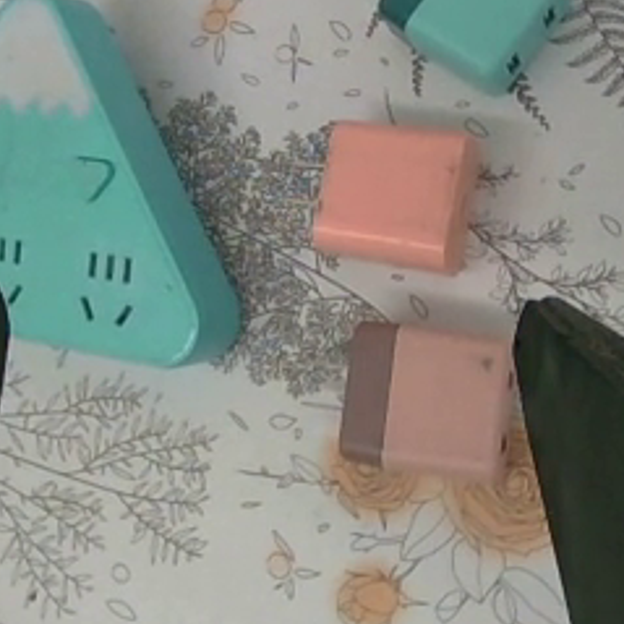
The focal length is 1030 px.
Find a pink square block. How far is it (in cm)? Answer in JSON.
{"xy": [398, 189], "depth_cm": 30.4}
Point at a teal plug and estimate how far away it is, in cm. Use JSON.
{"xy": [471, 3], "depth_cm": 31.0}
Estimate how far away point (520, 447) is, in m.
0.301
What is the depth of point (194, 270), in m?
0.322
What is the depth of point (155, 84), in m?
0.375
